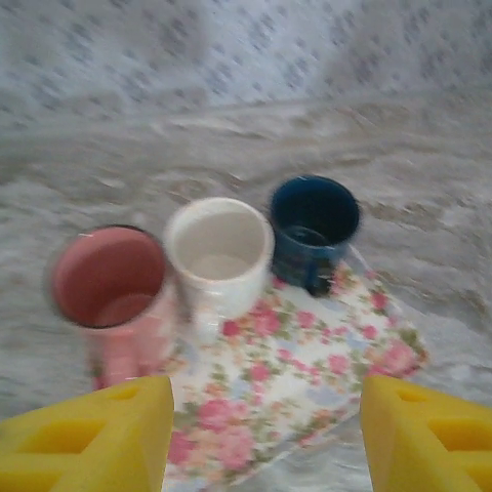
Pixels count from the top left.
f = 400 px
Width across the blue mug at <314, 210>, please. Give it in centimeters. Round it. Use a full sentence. Width-wise, the blue mug at <314, 210> comes in at 8 cm.
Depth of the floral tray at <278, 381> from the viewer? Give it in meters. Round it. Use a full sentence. The range from the camera to the floral tray at <278, 381> is 0.37 m.
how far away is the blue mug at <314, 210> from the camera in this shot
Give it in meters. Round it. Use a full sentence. The blue mug at <314, 210> sits 0.43 m from the camera.
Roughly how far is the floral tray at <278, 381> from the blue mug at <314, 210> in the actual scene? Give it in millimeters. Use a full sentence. The direct distance between the floral tray at <278, 381> and the blue mug at <314, 210> works out to 176 mm.
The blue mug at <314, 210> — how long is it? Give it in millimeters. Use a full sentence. The estimated length of the blue mug at <314, 210> is 112 mm.
